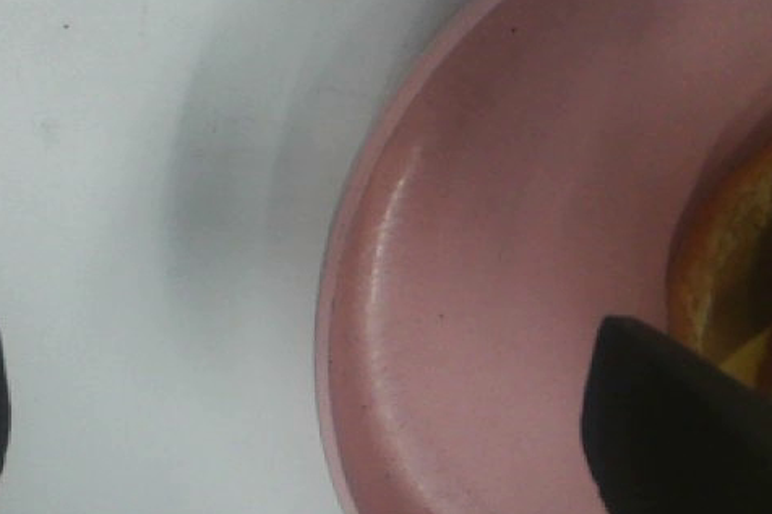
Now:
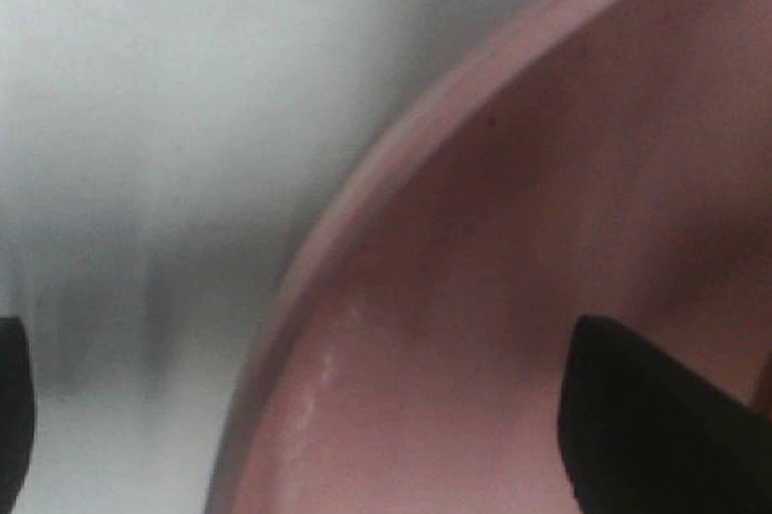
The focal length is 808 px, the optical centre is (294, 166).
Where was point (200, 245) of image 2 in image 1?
[324, 108]
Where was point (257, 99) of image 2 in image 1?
[371, 15]
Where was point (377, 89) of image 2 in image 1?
[445, 16]
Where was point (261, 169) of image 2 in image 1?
[369, 61]
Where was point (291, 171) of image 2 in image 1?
[387, 64]
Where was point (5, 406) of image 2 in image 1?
on the gripper
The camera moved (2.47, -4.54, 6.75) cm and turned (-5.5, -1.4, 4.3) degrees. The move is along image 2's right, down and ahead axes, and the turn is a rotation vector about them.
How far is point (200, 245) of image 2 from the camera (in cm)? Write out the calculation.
Same point in image 1: (324, 108)
Lens distortion: small
Without the rotation = (324, 108) rotated by (5.5, 1.4, -4.3) degrees = (337, 26)
Disparity in y = 26 - 245 = -219 px
Pixels from centre = 26 - 166 = -140 px
Depth = (focal length * move down - pixels from centre * move ahead) / disparity = (808 * (-4.54) - (-140) * 6.75) / (-219) = (-3668.32 - (-945)) / (-219) = -2723.32 / (-219) = 12.4 cm
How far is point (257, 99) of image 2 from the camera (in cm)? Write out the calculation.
Same point in image 1: (371, 15)
Lens distortion: small
Without the rotation = (371, 15) rotated by (5.5, 1.4, -4.3) degrees = (378, -74)
Disparity in y = -74 - 99 = -173 px
Pixels from centre = -74 - 166 = -240 px
Depth = (focal length * move down - pixels from centre * move ahead) / disparity = (808 * (-4.54) - (-240) * 6.75) / (-173) = (-3668.32 - (-1620)) / (-173) = -2048.32 / (-173) = 11.8 cm
